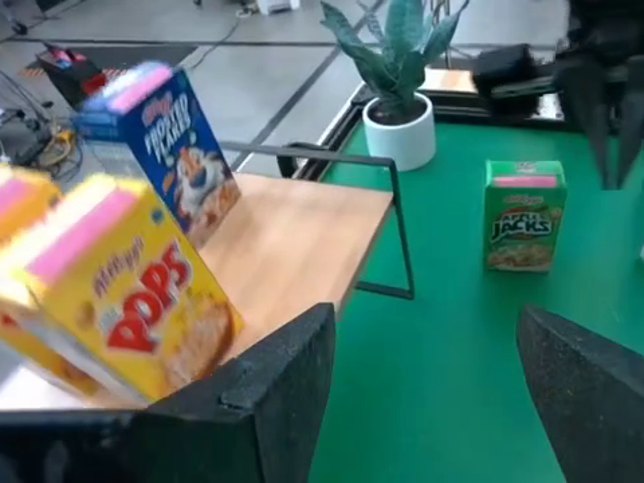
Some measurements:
To put the green cereal box seen at (x=525, y=183) dead centre, is aiming the camera a bit more to the left the correct fix?
No
Which way should the gripper drift, left or right, to bump into the yellow cereal box seen at (x=105, y=281)?
Left
